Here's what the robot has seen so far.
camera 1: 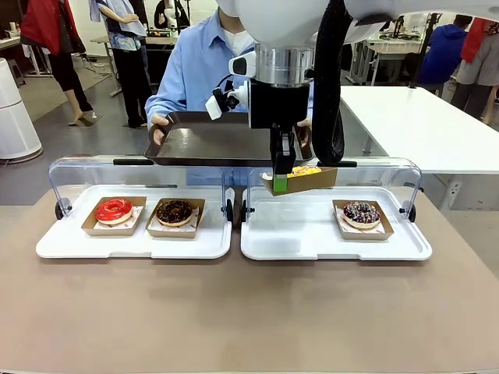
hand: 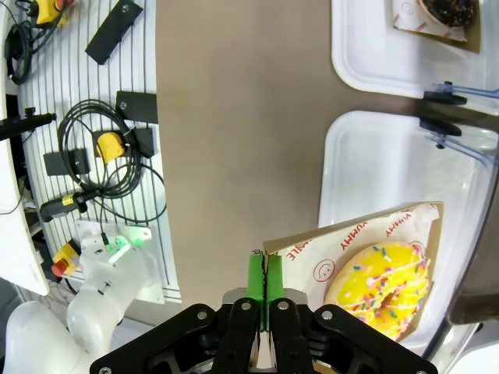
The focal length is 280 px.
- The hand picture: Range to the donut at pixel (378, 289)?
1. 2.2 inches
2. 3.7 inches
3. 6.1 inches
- 3
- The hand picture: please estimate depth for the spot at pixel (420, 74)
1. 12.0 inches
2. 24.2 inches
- 1
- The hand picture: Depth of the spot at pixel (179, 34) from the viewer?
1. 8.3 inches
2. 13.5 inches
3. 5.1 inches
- 2
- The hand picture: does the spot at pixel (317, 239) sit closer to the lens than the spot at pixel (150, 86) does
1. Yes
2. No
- 1
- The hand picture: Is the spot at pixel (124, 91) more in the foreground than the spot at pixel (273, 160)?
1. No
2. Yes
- 1
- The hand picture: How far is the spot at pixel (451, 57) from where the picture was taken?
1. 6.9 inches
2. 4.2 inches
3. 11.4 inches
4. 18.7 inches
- 3
